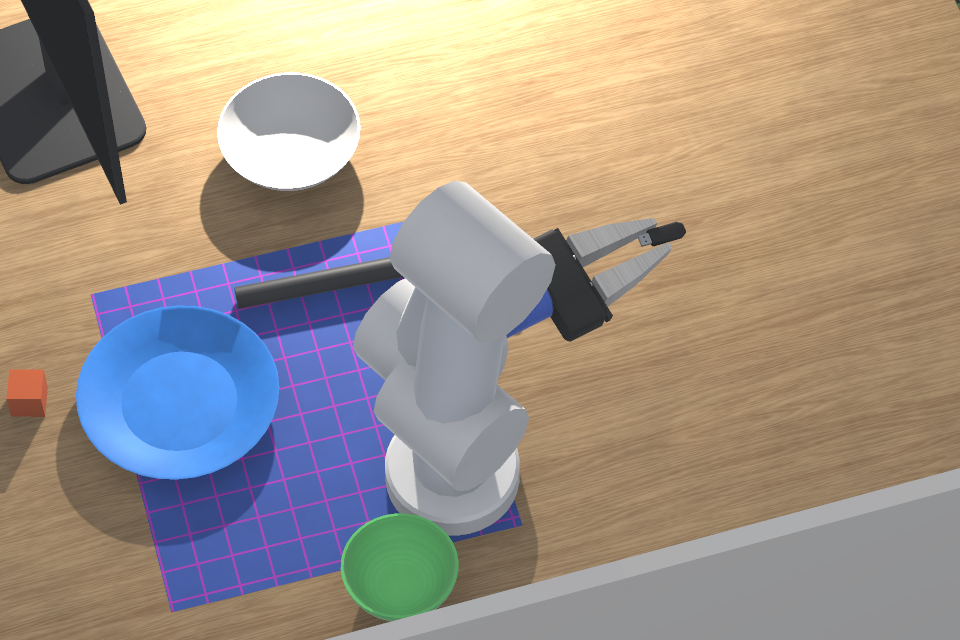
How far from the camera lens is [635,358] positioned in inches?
134.86

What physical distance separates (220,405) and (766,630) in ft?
2.23

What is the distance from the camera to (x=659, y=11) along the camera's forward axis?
3.68m

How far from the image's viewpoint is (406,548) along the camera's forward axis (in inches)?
129.47

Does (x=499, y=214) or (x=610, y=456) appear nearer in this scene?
(x=499, y=214)

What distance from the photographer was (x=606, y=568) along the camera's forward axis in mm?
2900

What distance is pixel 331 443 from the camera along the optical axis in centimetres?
336.8

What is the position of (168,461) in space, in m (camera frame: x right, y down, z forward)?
(-0.335, 0.152, 3.345)

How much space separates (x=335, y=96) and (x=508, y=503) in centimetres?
55.8

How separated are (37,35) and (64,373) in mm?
463

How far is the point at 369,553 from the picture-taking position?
129.12 inches

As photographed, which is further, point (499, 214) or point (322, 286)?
point (322, 286)

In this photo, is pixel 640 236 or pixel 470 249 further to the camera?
pixel 640 236

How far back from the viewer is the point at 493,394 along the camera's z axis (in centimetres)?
317.5

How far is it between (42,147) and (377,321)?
0.56 meters

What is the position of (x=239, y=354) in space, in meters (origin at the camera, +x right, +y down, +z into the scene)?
(-0.264, 0.038, 3.415)

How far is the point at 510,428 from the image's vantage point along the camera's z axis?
3209 mm
